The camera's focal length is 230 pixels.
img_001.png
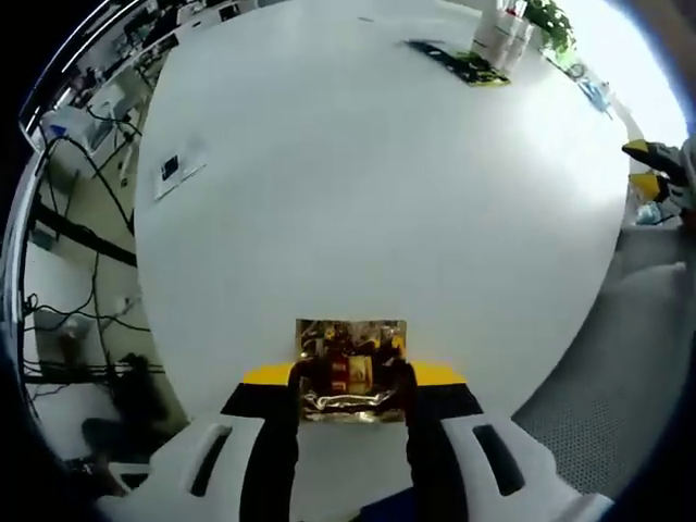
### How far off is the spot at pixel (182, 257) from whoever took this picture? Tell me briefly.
Roughly 13.7 cm from the viewpoint.

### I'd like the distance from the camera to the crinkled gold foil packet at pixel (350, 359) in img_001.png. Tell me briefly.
11.7 cm from the camera.

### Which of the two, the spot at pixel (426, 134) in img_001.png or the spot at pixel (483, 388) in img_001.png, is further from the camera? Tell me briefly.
That's the spot at pixel (426, 134) in img_001.png.

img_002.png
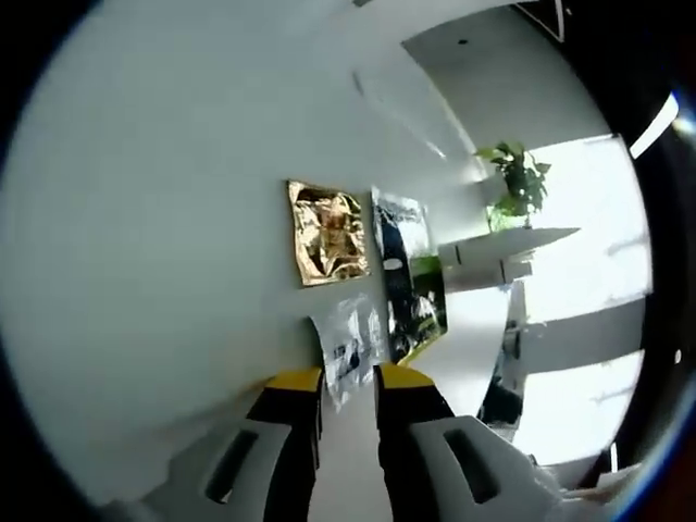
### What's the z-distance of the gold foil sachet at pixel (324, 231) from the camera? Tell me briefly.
14.0 cm, roughly.

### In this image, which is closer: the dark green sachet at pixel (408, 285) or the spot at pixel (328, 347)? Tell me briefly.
Looks like the spot at pixel (328, 347).

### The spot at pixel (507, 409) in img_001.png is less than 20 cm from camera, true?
Yes.

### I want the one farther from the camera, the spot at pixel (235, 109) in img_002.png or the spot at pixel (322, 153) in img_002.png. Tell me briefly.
The spot at pixel (322, 153) in img_002.png is further away.

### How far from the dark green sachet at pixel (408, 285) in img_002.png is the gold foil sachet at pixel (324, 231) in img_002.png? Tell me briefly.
Looks like 9.8 cm.

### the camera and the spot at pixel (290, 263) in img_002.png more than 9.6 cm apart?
Yes.

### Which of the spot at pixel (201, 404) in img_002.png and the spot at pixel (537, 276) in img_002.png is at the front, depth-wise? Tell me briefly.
Closer: the spot at pixel (201, 404) in img_002.png

